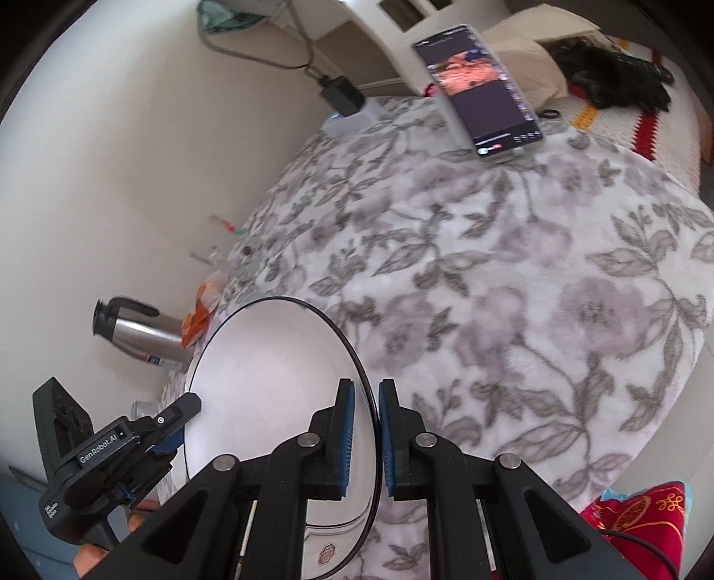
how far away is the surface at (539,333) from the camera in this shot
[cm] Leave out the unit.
16
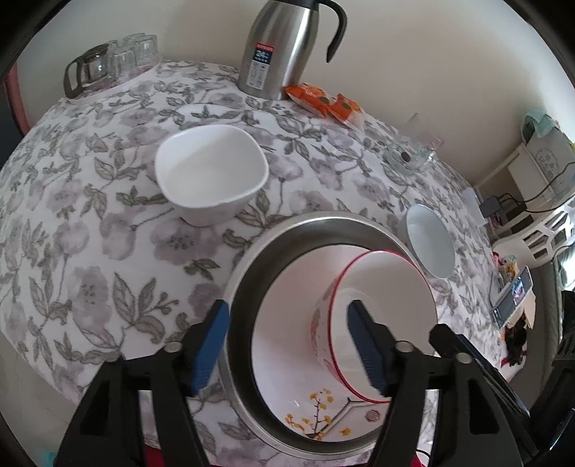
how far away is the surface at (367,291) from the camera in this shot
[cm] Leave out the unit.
20
